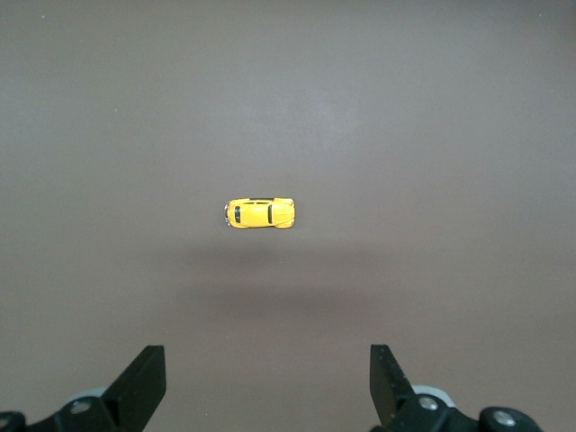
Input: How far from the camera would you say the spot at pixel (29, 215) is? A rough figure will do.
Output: about 22 in
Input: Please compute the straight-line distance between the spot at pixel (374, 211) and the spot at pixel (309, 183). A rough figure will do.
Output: about 5 in
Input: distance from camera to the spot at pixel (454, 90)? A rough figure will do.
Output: about 21 in
